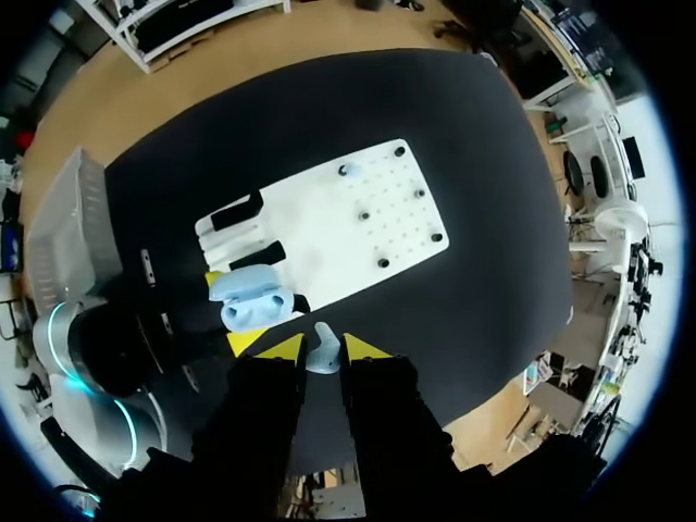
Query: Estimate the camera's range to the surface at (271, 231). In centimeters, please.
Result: 26.3
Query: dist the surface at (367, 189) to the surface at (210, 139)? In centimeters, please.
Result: 22.7
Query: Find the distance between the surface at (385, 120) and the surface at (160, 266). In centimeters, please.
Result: 37.4
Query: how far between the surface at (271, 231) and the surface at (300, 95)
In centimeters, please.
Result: 19.9
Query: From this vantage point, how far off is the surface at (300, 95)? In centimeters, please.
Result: 26.6
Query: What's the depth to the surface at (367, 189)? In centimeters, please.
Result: 27.1
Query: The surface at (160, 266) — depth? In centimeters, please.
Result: 25.5
